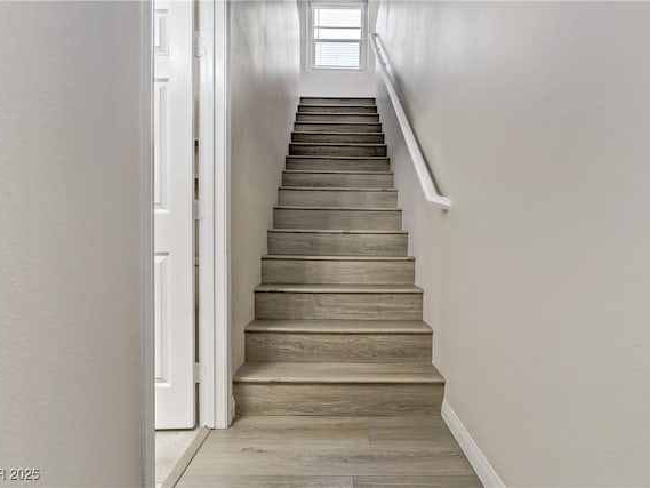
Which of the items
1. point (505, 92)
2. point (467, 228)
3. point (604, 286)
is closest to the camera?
point (604, 286)

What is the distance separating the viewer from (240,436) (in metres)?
2.06

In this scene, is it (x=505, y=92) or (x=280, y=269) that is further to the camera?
(x=280, y=269)

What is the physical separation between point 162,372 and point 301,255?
131 centimetres

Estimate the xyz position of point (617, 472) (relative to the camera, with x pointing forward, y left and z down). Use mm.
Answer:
(950, -558, 436)

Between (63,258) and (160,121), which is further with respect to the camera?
(160,121)

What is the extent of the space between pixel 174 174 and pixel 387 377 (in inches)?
49.5

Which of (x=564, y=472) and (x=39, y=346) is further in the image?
(x=564, y=472)

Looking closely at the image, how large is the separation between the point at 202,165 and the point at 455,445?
1.50 meters

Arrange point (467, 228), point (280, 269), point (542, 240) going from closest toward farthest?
point (542, 240) < point (467, 228) < point (280, 269)

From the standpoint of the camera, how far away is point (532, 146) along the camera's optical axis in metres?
1.34

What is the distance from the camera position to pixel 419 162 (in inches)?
95.8

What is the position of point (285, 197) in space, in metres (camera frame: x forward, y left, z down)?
(3.64, 0.29, -0.34)

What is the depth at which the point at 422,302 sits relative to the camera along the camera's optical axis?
2692mm

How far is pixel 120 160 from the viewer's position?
113 cm

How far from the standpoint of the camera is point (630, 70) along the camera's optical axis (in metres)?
0.91

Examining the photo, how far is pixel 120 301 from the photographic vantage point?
114cm

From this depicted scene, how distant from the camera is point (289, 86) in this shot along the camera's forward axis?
178 inches

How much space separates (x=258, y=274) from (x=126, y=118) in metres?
1.78

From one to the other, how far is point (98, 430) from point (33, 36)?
752mm

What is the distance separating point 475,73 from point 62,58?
4.61 ft

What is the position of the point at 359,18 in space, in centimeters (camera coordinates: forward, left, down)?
(694, -47, -309)

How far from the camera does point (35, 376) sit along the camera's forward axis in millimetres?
832
